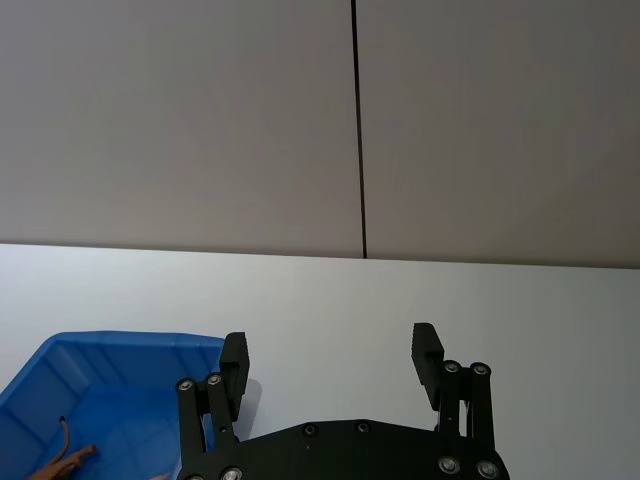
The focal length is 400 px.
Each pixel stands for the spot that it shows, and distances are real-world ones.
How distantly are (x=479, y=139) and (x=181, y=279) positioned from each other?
15.43 inches

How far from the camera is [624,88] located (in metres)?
0.340

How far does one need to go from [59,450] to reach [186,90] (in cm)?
36.6

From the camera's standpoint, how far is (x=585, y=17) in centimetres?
31.7

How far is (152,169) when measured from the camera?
1.642ft

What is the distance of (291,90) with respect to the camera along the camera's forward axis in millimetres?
405

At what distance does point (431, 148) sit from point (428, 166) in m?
0.021

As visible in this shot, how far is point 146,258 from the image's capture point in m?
0.558

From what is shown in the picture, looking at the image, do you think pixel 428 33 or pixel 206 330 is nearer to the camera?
pixel 428 33

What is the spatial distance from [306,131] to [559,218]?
0.291 m

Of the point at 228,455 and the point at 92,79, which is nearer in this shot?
the point at 228,455

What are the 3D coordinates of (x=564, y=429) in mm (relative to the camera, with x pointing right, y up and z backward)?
(199, -153, -315)

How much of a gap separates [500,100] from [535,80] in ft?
0.104

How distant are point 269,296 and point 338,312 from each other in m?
0.088

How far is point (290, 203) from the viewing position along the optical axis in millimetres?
490

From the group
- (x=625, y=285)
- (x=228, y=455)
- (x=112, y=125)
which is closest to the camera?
(x=228, y=455)

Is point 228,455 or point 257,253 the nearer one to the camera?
point 228,455

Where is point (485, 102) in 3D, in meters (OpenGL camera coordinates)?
(0.159, 0.131, -0.372)

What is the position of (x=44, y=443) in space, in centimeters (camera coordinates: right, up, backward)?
(-23.6, -17.6, -33.7)

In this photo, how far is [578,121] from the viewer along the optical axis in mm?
363

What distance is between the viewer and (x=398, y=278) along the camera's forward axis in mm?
473

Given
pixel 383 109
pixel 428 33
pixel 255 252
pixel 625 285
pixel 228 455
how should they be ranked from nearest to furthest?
pixel 228 455
pixel 428 33
pixel 383 109
pixel 625 285
pixel 255 252

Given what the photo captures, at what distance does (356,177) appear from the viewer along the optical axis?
1.473 feet
